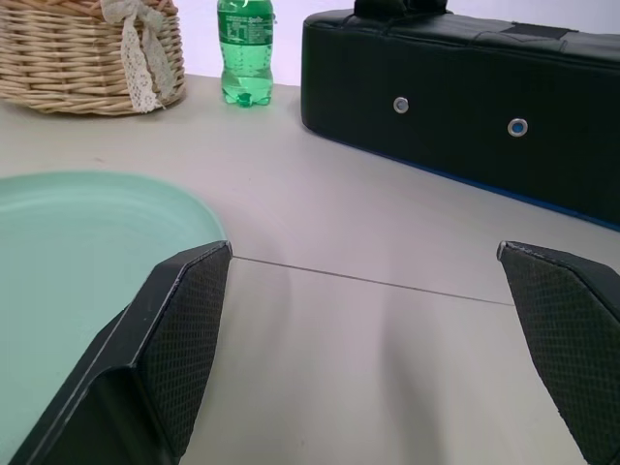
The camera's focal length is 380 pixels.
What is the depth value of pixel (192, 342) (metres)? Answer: 0.074
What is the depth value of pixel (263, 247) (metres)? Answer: 0.237
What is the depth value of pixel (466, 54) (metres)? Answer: 0.280
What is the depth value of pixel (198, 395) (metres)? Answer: 0.076
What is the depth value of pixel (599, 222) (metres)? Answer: 0.293
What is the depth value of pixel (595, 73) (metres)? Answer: 0.246
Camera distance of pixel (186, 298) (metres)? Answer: 0.072
